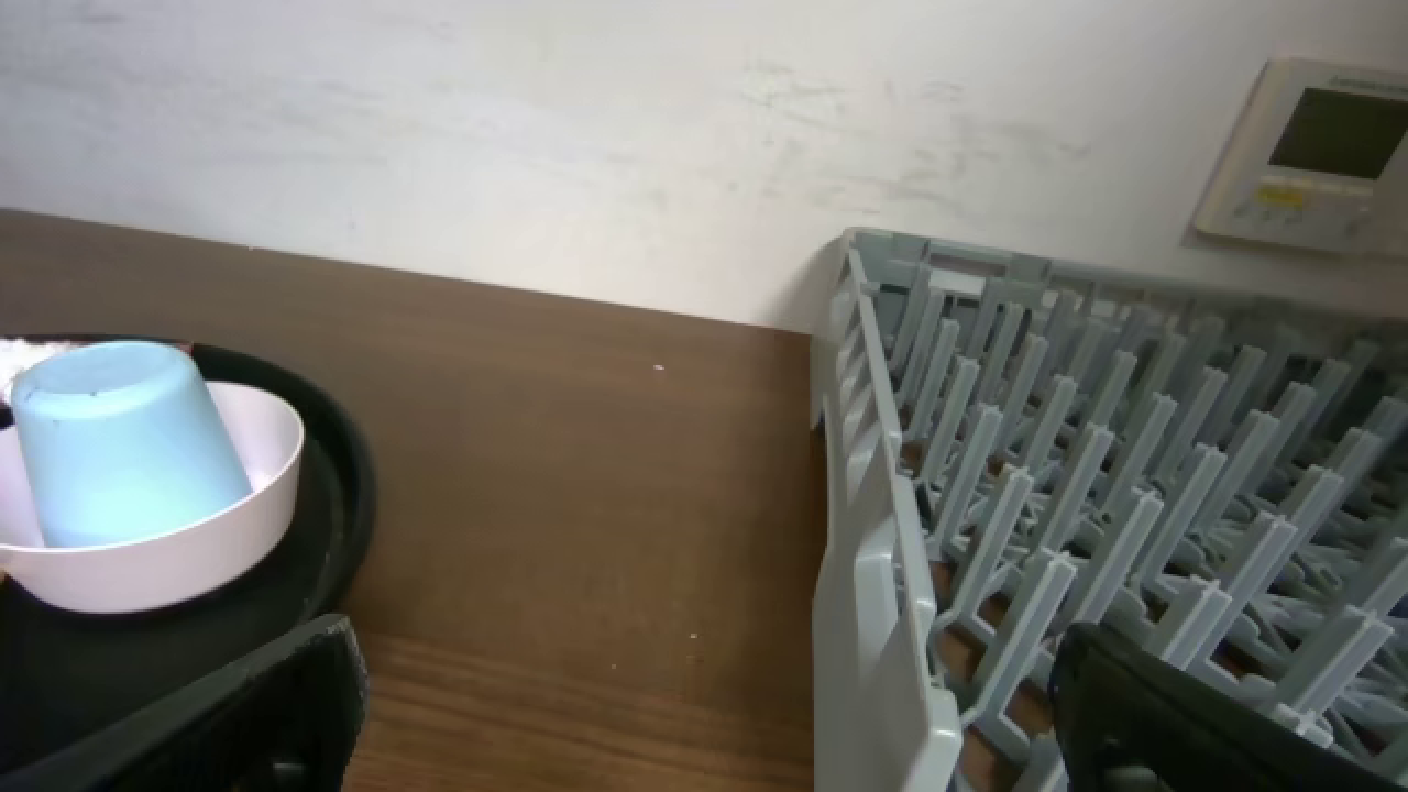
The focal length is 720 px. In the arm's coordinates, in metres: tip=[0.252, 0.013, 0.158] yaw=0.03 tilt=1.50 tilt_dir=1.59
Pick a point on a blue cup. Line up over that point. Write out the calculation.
Blue cup: at (135, 469)
Spot straight below the gripper: below the picture
Offset right in the picture ~ -0.196 m
Offset up in the picture ~ 0.145 m
Picture right, in the arm's axes = (cos(yaw), sin(yaw)) = (cos(0.03), sin(0.03)) = (1.000, 0.030)
Picture up, in the arm's axes = (-sin(yaw), cos(yaw)) = (-0.030, 1.000)
Move = offset right * picture right + offset up * picture up = -0.196 * (1.000, 0.030) + 0.145 * (-0.030, 1.000) = (-0.200, 0.139) m
Target = tip + move = (0.252, 0.013) + (-0.200, 0.139) = (0.052, 0.152) m
Length of the move = sqrt((-0.200)**2 + 0.139**2) = 0.244 m
Lined up to begin with (within 0.02 m)? 0.244 >= 0.02, so no
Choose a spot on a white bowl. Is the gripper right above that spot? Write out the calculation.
White bowl: at (135, 575)
Spot straight below the gripper: below the picture
Offset right in the picture ~ -0.193 m
Offset up in the picture ~ 0.129 m
Picture right, in the arm's axes = (cos(yaw), sin(yaw)) = (cos(0.03), sin(0.03)) = (1.000, 0.030)
Picture up, in the arm's axes = (-sin(yaw), cos(yaw)) = (-0.030, 1.000)
Move = offset right * picture right + offset up * picture up = -0.193 * (1.000, 0.030) + 0.129 * (-0.030, 1.000) = (-0.197, 0.123) m
Target = tip + move = (0.252, 0.013) + (-0.197, 0.123) = (0.055, 0.136) m
Length of the move = sqrt((-0.197)**2 + 0.123**2) = 0.232 m
Lined up (within 0.02 m)? 0.232 >= 0.02, so no
